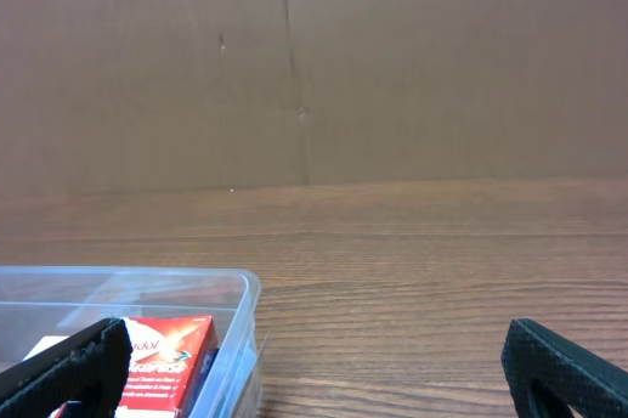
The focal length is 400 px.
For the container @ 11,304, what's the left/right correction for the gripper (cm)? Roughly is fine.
25 centimetres to the left
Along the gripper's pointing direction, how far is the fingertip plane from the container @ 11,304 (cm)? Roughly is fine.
18 centimetres
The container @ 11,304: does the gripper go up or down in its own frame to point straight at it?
down
